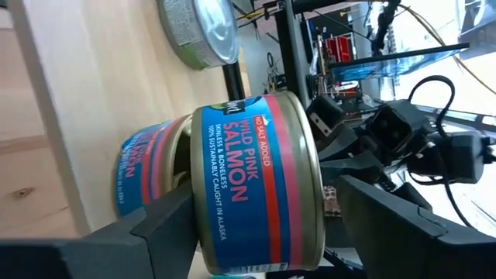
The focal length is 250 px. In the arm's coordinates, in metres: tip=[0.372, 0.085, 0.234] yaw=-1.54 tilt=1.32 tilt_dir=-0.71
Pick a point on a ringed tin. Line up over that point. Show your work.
Ringed tin: at (257, 180)
Where the gripper would land: (116, 201)
Offset right in the image ≈ -0.021 m (measured in the arm's xy plane; from this camera angle, the point appears right of the landing spot)
Offset up in the image ≈ -0.003 m
Image right, in the arm's axes = (cos(yaw), sin(yaw)) = (cos(-1.54), sin(-1.54)) = (0.031, -1.000)
Image up, in the arm's axes = (-sin(yaw), cos(yaw)) = (1.000, 0.031)
Move = offset right × image right + offset up × image up = -0.021 × (0.031, -1.000) + (-0.003) × (1.000, 0.031) = (-0.004, 0.021) m
New position = tip + move = (0.372, 0.085) + (-0.004, 0.021) = (0.368, 0.106) m
Length of the move = √((-0.004)² + 0.021²) = 0.021 m
Lined up before the move (within 0.02 m)? 0.021 ≥ 0.02, so no
